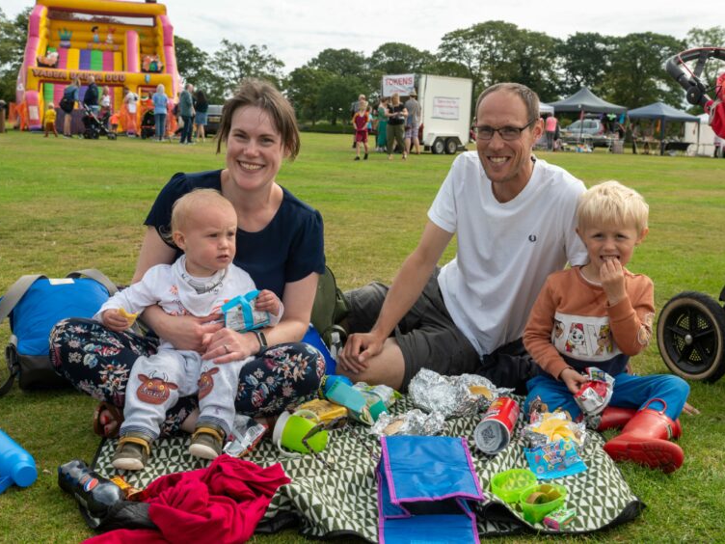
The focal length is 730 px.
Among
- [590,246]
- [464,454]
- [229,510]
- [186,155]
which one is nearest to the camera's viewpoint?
[229,510]

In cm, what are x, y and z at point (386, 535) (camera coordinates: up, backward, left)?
(-85, -235, -8)

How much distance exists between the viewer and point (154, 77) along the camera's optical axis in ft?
89.4

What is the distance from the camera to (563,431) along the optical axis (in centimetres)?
296

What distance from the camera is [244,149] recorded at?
3128 millimetres

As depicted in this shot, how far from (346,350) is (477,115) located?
1.31 m

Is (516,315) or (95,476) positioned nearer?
(95,476)

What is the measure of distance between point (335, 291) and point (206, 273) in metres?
0.91

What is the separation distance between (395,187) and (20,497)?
10987 millimetres

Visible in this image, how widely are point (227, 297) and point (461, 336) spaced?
1286 mm

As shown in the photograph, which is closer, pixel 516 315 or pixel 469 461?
pixel 469 461

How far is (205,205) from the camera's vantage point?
3.01 metres

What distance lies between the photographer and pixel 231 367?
2.99 metres

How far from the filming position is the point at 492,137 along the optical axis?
3392 millimetres

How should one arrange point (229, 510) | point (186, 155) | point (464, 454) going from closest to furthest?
point (229, 510)
point (464, 454)
point (186, 155)

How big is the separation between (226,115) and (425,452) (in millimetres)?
1685

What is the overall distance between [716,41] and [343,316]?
81.5 m

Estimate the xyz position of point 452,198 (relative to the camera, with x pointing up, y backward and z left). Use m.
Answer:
(0.38, -3.71, -0.46)

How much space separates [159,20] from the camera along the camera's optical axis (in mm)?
28839

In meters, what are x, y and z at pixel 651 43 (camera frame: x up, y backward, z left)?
(24.39, -77.96, -30.89)

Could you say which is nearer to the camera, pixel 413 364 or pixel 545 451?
pixel 545 451

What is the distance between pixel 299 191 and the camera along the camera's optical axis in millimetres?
11673

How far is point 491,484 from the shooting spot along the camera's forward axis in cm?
267
